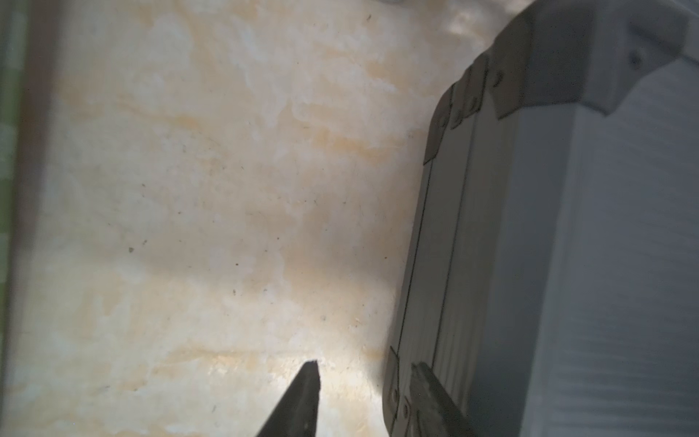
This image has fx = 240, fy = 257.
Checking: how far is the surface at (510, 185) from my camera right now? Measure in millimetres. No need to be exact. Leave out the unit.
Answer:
82
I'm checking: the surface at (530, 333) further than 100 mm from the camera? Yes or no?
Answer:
No.
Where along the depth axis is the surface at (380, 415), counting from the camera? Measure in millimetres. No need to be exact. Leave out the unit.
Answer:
166
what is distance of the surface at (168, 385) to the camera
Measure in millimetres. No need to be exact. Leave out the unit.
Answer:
141
